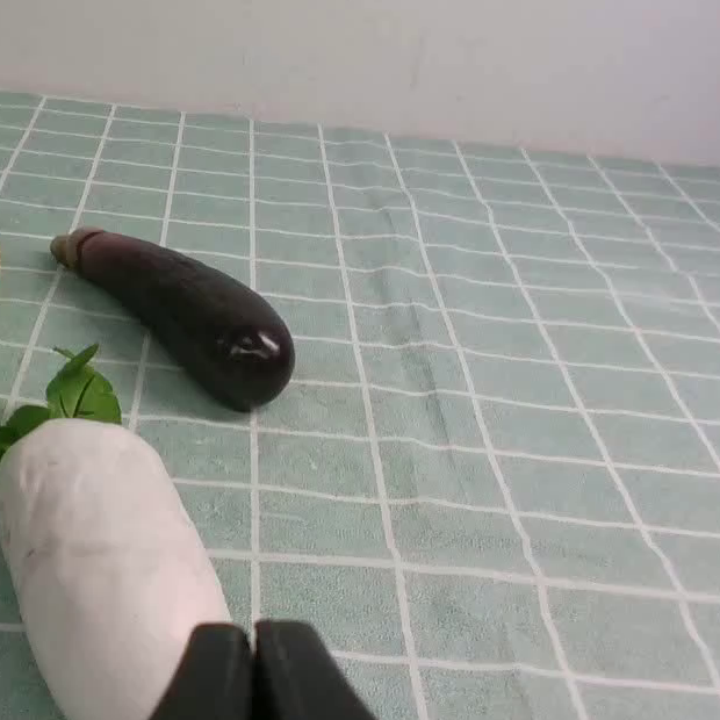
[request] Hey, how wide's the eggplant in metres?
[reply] Approximately 0.038 m
